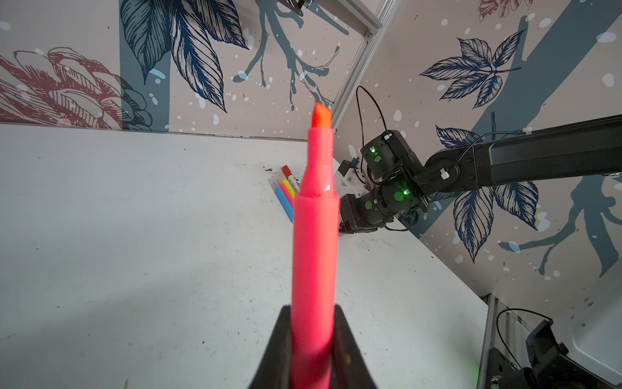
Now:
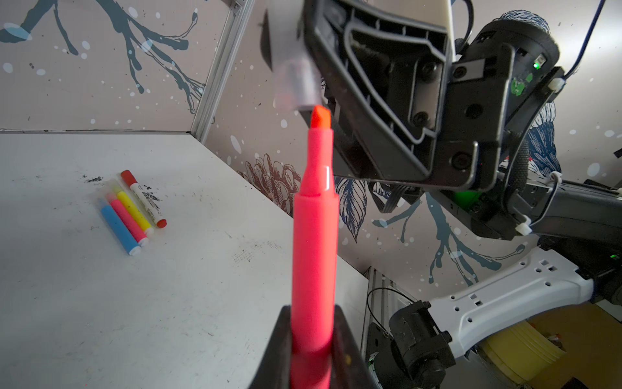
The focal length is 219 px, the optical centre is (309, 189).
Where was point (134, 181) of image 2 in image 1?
[290, 173]
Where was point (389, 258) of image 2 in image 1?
[519, 289]
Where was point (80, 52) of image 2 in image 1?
[267, 84]
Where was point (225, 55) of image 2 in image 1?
[354, 77]
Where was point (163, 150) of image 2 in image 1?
[302, 154]
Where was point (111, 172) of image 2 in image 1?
[276, 166]
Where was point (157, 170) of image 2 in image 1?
[300, 168]
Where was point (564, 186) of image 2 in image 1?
out of view
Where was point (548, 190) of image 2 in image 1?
out of view
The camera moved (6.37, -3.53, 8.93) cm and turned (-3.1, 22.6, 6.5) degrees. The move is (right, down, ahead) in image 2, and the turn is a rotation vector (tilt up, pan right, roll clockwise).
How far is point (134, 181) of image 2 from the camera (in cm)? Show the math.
Same point in image 1: (290, 173)
Lens distortion: small
Without the rotation = (290, 173) rotated by (3.1, -22.6, -6.5) degrees = (192, 166)
Shift in x = 192 - 134 = 58 px
Pixels from centre = 192 - 309 = -117 px
Depth = (focal length * move right - pixels from centre * move ahead) / shift = (219 * 6.37 - (-117) * 8.93) / 58 = (1395.03 - (-1044.81)) / 58 = 2439.84 / 58 = 42.1 cm
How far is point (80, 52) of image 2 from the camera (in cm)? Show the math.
Same point in image 1: (267, 84)
Lens distortion: small, but non-square pixels can throw off triangulation
Depth by eye: about 43.3 cm
